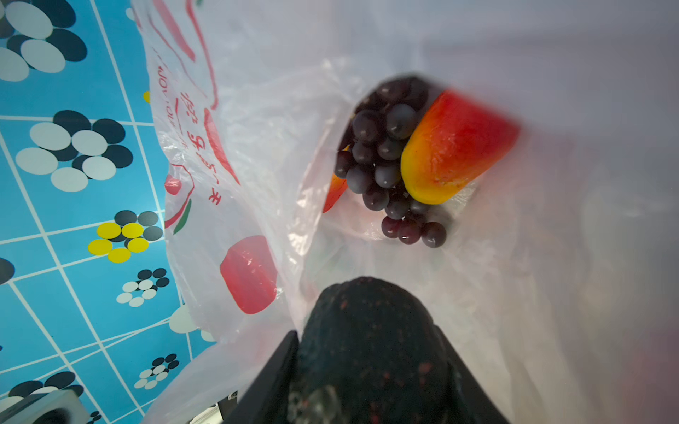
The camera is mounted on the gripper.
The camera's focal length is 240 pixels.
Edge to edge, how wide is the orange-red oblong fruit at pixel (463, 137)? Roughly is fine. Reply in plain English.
Roughly 42 mm.
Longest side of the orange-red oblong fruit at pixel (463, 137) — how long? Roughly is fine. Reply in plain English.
My estimate is 60 mm.
